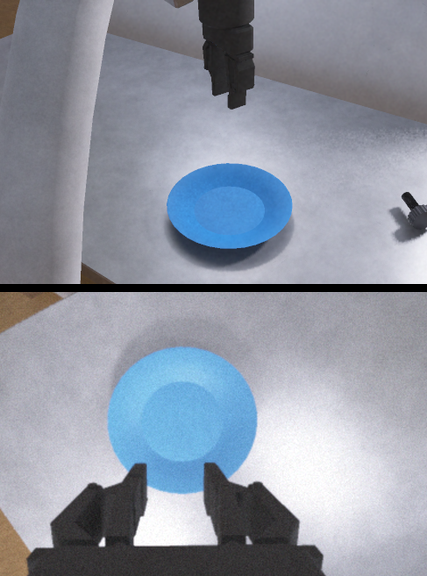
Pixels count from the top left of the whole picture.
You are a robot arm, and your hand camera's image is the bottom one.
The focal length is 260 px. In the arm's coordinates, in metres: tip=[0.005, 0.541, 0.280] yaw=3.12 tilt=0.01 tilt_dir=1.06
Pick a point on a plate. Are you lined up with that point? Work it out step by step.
Plate: at (182, 418)
Where the gripper would land: (175, 420)
Offset right in the picture ~ 0.010 m
Offset up in the picture ~ 0.001 m
Picture right, in the arm's axes = (cos(yaw), sin(yaw)) = (cos(3.12), sin(3.12)) = (-1.000, 0.022)
Picture up, in the arm's axes = (-sin(yaw), cos(yaw)) = (-0.022, -1.000)
Move = offset right * picture right + offset up * picture up = 0.010 * (-1.000, 0.022) + 0.001 * (-0.022, -1.000) = (-0.010, -0.001) m
Goal = tip + move = (0.005, 0.541) + (-0.010, -0.001) = (-0.005, 0.540) m
Distance to move = sqrt((-0.010)**2 + (-0.001)**2) = 0.010 m
Lined up (within 0.02 m)? 0.010 < 0.02, so yes
